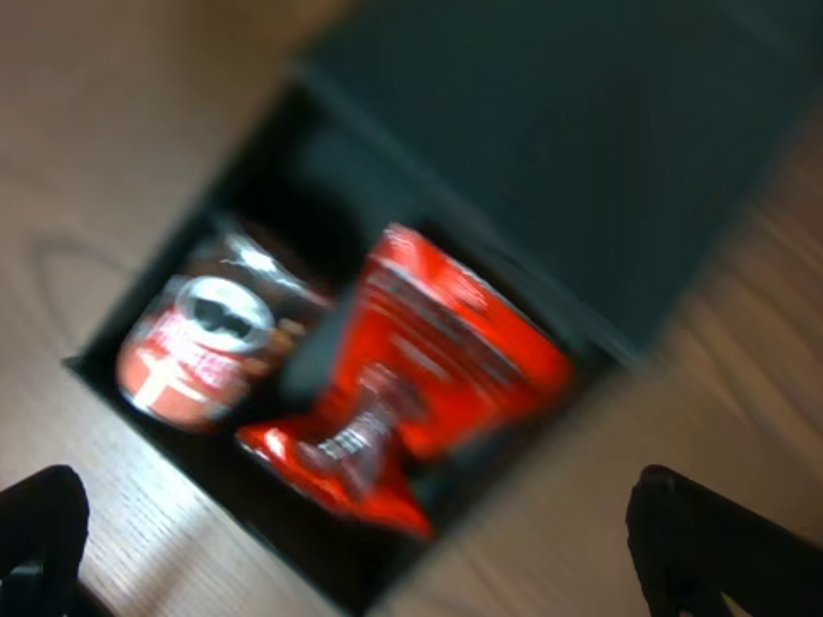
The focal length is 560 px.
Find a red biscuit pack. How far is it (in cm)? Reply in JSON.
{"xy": [450, 367], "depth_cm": 28.4}
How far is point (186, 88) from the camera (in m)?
0.324
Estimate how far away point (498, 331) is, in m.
0.298
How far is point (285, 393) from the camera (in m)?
0.339
